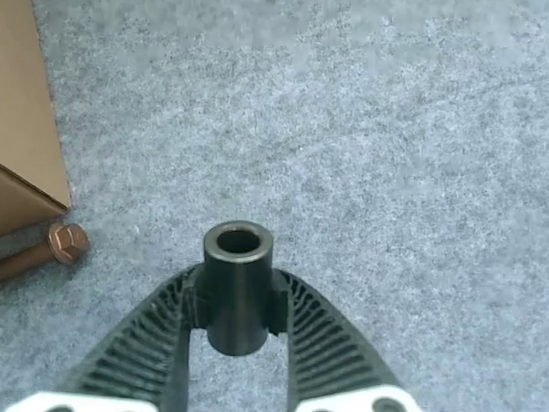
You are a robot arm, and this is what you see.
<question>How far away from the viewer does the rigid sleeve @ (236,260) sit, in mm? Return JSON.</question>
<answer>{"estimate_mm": 103}</answer>
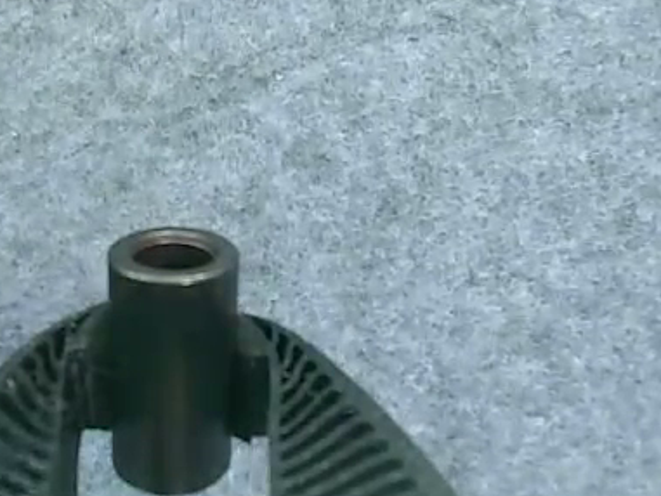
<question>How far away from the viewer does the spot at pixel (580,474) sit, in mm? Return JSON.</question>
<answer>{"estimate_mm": 159}</answer>
